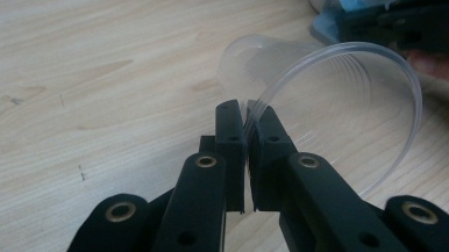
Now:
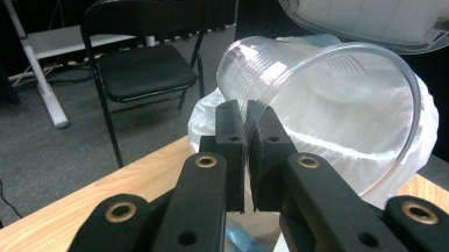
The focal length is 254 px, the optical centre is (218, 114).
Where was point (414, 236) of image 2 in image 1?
on the gripper
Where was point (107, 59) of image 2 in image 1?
out of view
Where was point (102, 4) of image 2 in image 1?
out of view
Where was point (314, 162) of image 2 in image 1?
on the gripper
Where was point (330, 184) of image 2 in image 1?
on the gripper
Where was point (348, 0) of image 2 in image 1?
out of view
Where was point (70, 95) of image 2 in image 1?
out of view
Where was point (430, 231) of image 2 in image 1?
on the gripper
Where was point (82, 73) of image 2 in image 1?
out of view
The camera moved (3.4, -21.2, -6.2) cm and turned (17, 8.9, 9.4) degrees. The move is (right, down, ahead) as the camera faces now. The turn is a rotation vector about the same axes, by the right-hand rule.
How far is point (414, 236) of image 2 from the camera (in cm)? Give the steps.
In image 1: it moves with the camera, so can't triangulate
Estimated depth ≈ 5.0 cm
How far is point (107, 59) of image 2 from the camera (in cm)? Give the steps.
In image 1: out of view, so can't triangulate
Estimated depth ≈ 112.4 cm
